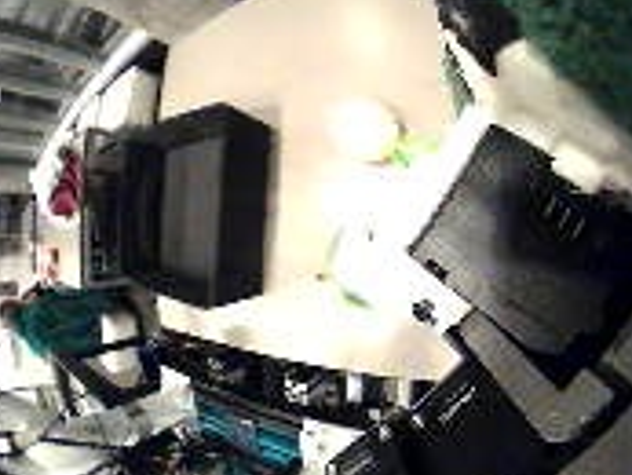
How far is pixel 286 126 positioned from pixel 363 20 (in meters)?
0.27

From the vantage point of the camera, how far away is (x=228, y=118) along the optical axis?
45.0cm

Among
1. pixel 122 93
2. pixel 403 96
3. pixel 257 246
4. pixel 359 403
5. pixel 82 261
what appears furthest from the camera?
pixel 122 93

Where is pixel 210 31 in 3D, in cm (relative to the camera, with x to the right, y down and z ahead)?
(-32.6, -63.3, 68.3)

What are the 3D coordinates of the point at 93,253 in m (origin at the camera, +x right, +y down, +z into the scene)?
(-2.361, 0.179, 2.415)

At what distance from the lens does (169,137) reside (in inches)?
24.89

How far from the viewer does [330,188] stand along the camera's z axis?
0.50 meters

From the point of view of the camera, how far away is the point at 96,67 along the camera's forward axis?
2.13 metres

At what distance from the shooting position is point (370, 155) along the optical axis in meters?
0.41

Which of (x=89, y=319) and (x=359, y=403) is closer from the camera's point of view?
(x=359, y=403)

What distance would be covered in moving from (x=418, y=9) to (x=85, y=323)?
2647 millimetres

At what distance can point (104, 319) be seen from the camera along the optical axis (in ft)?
6.02

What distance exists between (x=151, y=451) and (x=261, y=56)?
3.891 ft

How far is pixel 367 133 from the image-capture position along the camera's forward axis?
15.17 inches

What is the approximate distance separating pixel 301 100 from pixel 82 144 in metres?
1.58

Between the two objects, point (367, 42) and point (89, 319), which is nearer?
point (367, 42)

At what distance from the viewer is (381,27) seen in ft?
1.45

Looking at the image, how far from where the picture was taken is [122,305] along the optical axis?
6.662ft

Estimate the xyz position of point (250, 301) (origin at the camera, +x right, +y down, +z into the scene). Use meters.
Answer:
(-0.146, 0.143, 0.595)

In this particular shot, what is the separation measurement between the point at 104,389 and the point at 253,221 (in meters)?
0.86

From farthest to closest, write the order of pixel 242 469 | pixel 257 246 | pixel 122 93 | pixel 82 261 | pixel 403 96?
pixel 122 93 → pixel 82 261 → pixel 242 469 → pixel 257 246 → pixel 403 96

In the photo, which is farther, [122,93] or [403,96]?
[122,93]

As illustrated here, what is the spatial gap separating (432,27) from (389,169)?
287 millimetres
